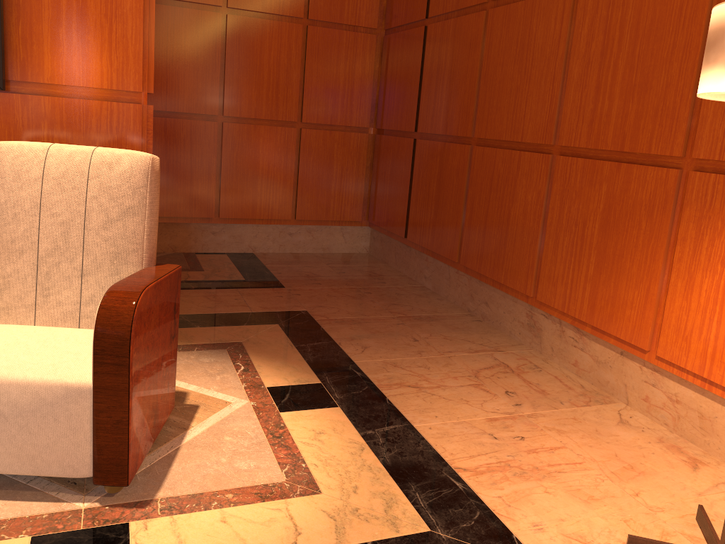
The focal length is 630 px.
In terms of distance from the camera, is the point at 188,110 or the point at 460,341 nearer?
the point at 460,341

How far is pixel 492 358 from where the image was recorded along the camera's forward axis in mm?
3211

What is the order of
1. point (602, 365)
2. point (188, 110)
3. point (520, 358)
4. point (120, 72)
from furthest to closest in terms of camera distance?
1. point (188, 110)
2. point (520, 358)
3. point (602, 365)
4. point (120, 72)

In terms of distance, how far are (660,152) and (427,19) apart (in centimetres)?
242

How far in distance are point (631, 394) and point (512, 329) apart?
903 millimetres

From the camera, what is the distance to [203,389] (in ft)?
8.42

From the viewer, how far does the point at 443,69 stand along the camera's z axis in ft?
13.9

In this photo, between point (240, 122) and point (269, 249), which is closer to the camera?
point (240, 122)

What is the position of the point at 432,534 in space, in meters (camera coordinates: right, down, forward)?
(0.20, 0.81, 1.77)

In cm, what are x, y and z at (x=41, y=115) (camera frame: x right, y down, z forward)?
(-127, -52, 248)

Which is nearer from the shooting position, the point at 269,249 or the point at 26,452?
the point at 26,452

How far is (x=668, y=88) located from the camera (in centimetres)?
251

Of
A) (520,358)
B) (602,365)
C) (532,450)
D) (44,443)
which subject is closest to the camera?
(44,443)

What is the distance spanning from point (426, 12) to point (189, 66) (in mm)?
1799

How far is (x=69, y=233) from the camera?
2.08m

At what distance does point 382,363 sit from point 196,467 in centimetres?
120

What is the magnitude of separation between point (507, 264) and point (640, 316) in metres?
0.97

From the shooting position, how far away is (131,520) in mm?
1722

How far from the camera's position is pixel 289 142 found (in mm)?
5080

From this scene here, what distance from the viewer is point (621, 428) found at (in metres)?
2.53

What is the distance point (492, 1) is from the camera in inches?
147

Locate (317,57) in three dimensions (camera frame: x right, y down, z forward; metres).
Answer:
(-0.36, -1.52, 5.02)

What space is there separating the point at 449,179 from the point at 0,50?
8.72 ft
